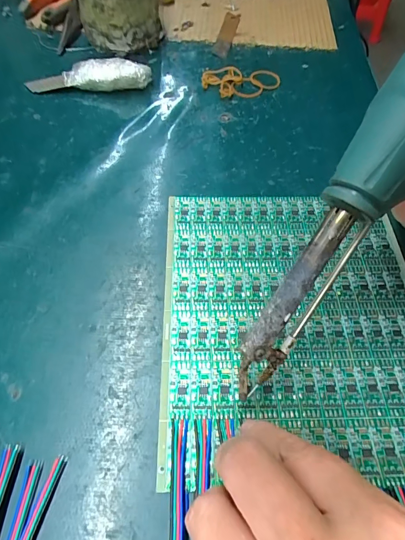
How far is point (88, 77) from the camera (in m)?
0.324
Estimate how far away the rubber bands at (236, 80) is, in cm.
35.0
